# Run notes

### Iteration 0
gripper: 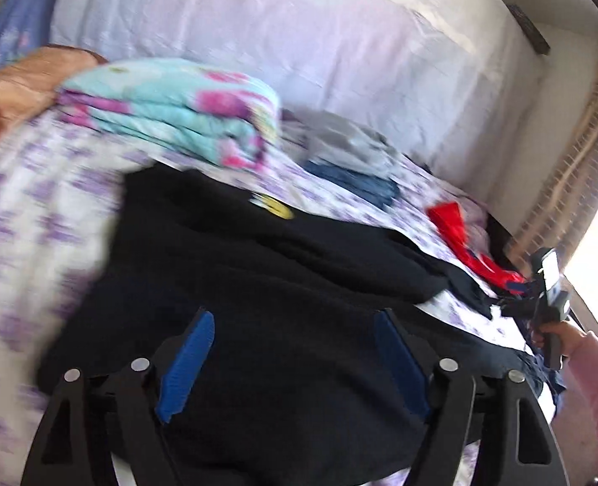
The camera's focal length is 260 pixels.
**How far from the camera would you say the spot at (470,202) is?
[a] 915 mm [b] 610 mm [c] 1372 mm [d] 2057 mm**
[a]


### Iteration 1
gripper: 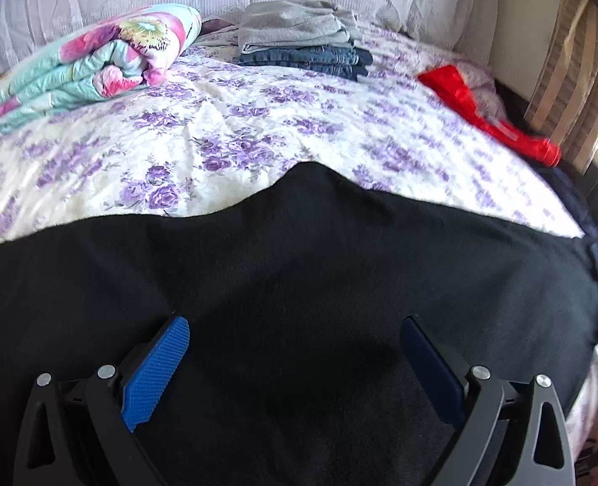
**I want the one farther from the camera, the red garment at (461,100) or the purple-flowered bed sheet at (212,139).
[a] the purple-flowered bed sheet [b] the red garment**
[b]


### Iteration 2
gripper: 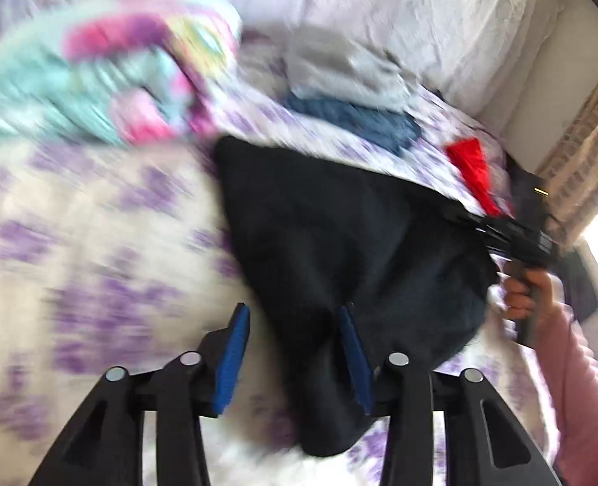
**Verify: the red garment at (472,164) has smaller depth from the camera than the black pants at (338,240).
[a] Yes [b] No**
[b]

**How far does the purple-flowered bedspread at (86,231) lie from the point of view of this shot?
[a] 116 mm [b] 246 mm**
[a]

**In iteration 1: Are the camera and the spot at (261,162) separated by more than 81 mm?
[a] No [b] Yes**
[b]

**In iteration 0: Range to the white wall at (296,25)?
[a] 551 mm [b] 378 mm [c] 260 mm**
[a]

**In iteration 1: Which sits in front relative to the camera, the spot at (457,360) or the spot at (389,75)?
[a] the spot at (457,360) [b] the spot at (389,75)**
[a]

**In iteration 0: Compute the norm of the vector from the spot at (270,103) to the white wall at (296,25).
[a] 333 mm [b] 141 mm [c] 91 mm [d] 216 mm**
[a]

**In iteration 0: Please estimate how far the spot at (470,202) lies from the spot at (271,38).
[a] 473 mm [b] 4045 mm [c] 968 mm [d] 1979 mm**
[c]

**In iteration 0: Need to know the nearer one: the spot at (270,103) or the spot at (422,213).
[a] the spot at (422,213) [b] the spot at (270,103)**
[b]

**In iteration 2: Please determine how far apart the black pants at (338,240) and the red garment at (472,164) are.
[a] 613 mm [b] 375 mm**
[a]

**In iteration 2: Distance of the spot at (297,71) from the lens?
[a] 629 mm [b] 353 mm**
[b]

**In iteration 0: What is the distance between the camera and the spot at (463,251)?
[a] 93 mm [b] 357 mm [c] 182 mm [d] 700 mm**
[d]

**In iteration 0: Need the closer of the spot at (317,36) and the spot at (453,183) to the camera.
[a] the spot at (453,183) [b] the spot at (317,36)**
[b]

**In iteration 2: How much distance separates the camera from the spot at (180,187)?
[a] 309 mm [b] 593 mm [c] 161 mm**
[c]

